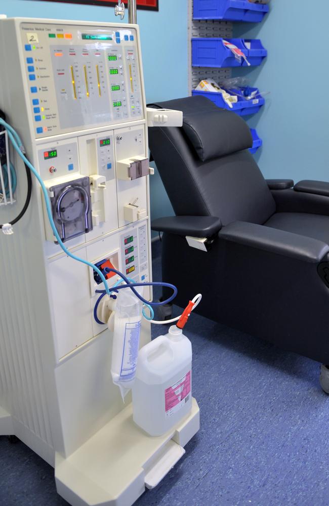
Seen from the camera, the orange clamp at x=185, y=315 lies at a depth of 178.8 cm.
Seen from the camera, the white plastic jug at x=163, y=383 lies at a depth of 176.9 cm.
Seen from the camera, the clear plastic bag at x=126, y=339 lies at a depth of 166.6 cm.
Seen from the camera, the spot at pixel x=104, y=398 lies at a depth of 184.9 cm.
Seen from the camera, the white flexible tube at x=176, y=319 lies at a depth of 180.3 cm.
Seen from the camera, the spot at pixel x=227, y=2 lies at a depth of 266.5 cm.
